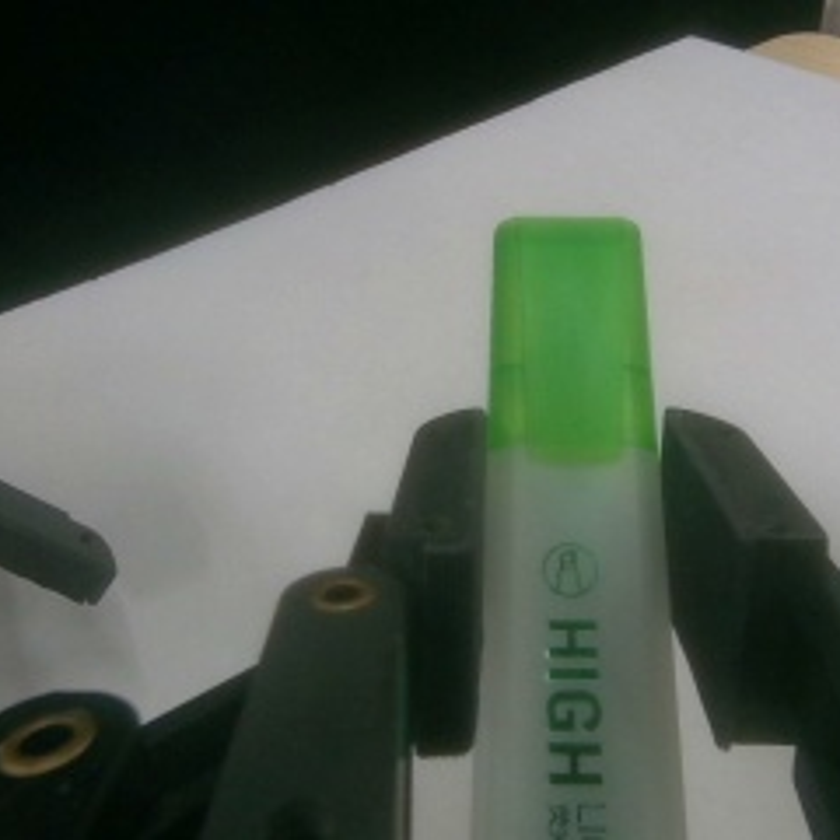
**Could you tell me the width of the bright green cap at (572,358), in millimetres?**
About 18 mm.

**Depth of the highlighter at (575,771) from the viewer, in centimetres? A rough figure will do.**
That's 7 cm.

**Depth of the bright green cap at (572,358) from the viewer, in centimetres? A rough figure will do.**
The bright green cap at (572,358) sits about 9 cm away.

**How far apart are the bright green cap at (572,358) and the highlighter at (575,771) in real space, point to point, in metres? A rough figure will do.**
It comes to 0.04 m.

